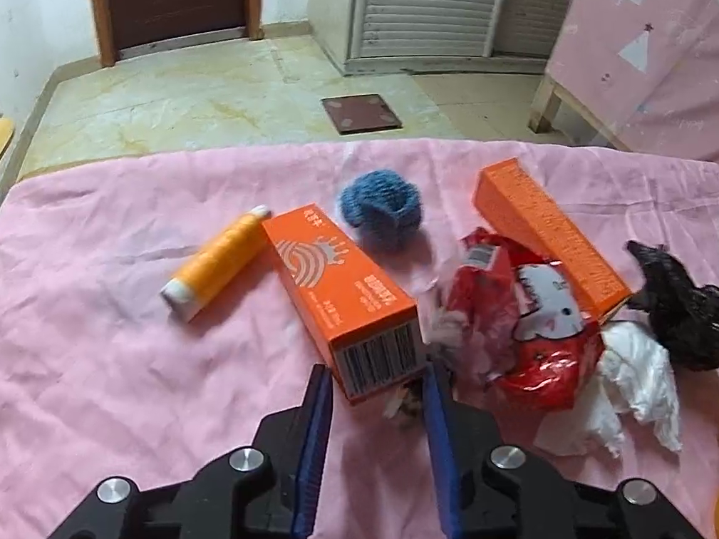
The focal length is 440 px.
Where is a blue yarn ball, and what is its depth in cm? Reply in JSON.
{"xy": [379, 203], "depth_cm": 17.7}
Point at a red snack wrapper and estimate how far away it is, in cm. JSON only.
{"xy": [514, 299], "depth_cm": 12.7}
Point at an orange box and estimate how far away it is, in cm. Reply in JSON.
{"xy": [509, 199], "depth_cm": 19.4}
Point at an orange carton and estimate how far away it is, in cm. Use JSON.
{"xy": [363, 325], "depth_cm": 10.5}
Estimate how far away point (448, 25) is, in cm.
183.3
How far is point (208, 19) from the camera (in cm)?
195.4
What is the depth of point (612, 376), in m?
0.144
